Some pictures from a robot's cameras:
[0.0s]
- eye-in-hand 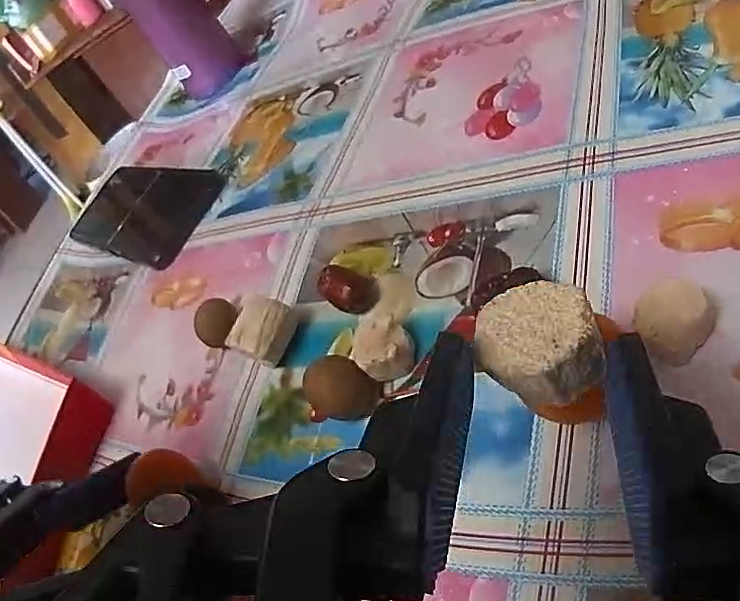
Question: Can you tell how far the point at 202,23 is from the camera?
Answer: Approximately 0.495 m.

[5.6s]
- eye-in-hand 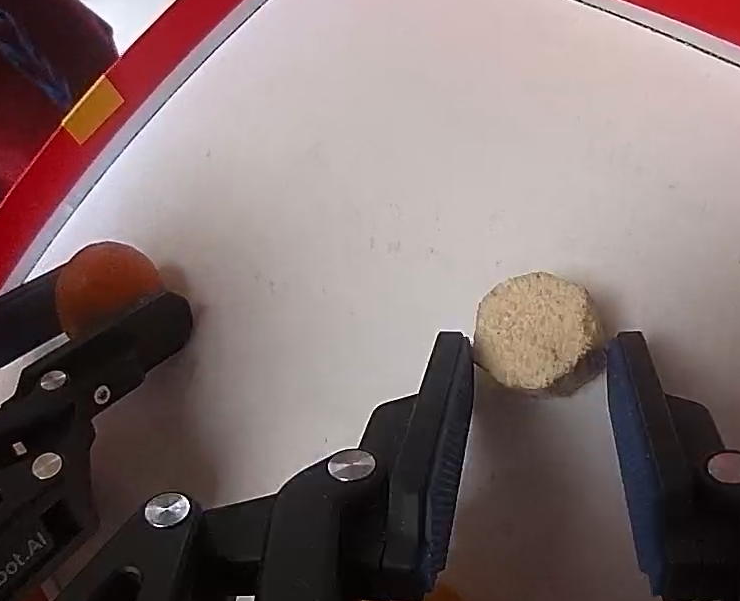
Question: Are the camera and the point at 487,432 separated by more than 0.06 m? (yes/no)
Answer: Yes.

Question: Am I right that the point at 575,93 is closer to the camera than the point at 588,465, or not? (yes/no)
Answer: No.

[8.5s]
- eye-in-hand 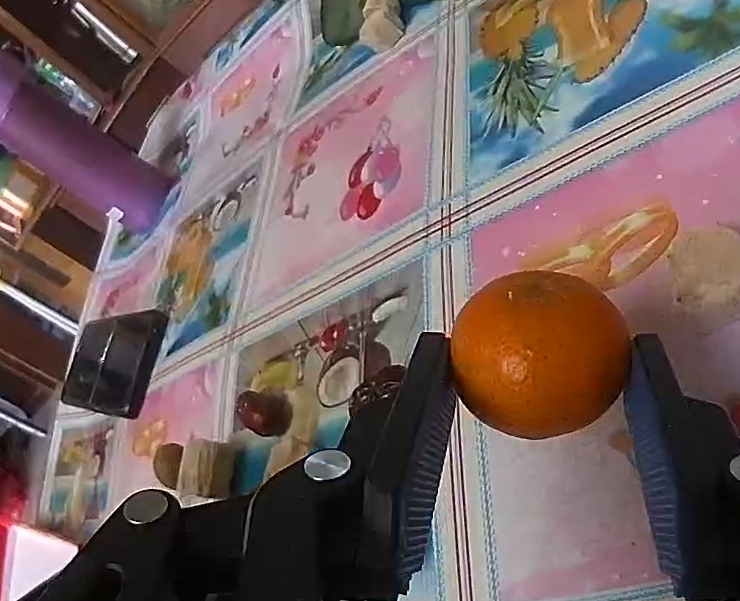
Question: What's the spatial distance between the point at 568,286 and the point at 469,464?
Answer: It comes to 0.086 m.

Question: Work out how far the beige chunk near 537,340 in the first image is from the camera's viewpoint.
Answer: About 0.119 m from the camera.

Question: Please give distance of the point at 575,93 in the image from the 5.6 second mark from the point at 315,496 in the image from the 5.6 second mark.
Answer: Around 0.127 m.

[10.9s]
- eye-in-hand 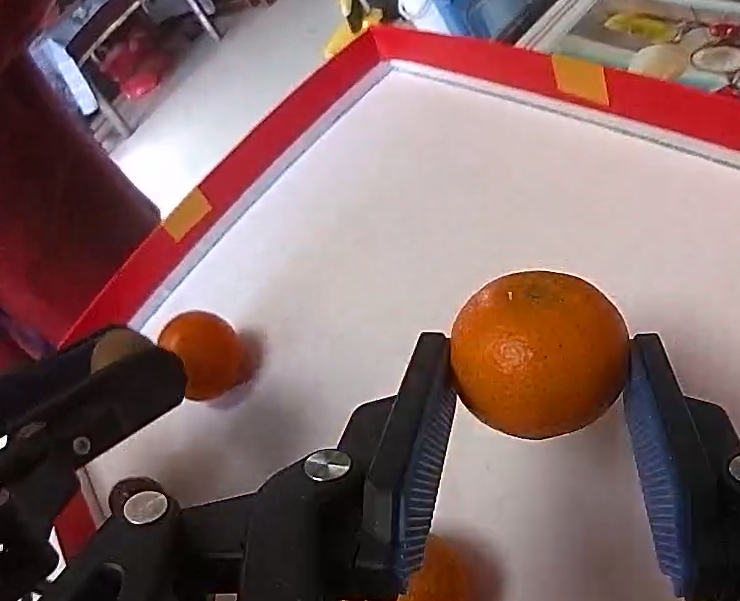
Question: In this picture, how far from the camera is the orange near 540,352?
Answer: Looks like 0.108 m.

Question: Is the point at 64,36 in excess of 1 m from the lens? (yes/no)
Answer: Yes.

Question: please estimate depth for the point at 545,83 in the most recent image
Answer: Estimated at 0.223 m.

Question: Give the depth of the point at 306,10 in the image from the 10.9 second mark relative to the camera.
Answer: The point at 306,10 in the image from the 10.9 second mark sits about 2.955 m away.

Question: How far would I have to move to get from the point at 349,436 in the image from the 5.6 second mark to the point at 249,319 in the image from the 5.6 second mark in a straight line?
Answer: Straight line: 0.046 m.

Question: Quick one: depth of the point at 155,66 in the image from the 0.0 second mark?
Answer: Estimated at 1.564 m.

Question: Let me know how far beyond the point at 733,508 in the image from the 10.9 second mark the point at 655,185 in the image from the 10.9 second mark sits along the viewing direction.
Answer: Something like 0.117 m.

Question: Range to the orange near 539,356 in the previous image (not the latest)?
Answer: Around 0.107 m.

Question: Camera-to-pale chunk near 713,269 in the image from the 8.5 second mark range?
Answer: Estimated at 0.143 m.

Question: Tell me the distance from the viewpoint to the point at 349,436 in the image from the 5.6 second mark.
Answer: 0.146 m.

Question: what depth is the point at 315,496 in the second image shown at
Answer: 0.082 m, roughly.

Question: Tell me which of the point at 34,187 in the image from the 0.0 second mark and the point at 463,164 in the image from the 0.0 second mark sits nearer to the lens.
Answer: The point at 463,164 in the image from the 0.0 second mark sits closer.

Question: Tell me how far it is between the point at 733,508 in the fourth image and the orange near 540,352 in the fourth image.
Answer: About 0.046 m apart.

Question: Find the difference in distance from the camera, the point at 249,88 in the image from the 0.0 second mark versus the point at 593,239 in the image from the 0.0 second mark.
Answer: Roughly 0.276 m farther from the camera.

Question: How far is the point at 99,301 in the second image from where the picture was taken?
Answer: Looks like 0.159 m.

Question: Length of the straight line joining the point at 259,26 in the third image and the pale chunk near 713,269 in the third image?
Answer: About 0.475 m.

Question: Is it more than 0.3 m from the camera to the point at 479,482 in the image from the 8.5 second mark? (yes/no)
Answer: No.

